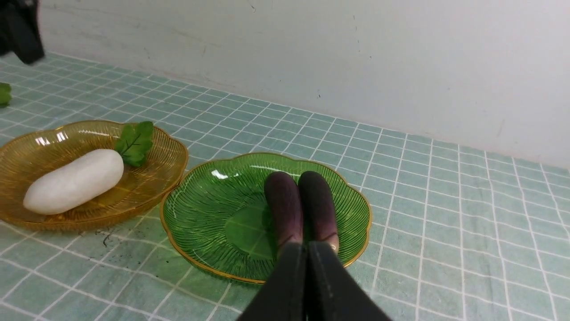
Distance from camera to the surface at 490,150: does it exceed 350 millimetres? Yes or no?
Yes.
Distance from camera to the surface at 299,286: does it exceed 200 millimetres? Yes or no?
No.
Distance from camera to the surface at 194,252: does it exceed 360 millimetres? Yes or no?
Yes.
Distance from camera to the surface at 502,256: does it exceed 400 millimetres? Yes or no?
Yes.
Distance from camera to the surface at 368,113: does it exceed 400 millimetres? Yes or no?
Yes.
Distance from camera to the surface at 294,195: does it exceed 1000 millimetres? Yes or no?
No.
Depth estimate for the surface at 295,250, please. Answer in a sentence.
Relative to the camera, the surface at 295,250 sits at a depth of 108 millimetres.
